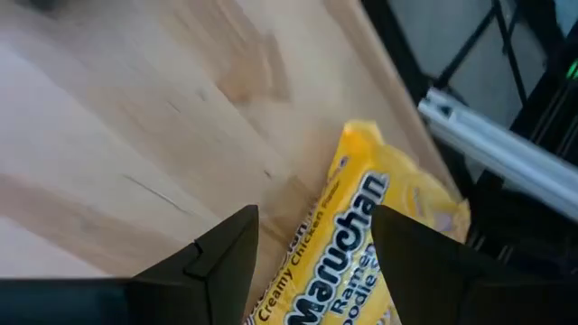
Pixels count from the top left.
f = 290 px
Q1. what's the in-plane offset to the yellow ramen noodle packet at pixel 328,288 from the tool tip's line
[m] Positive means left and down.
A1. -0.007, 0.045

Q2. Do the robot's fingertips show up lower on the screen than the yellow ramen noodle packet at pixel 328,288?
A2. no

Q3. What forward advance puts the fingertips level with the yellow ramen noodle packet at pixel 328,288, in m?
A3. 0.012

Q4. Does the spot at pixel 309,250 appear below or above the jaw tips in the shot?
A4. below

